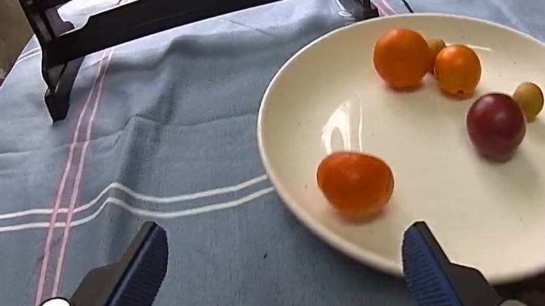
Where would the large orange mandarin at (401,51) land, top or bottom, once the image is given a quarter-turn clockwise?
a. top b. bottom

b. bottom

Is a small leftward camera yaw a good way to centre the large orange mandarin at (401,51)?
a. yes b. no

b. no

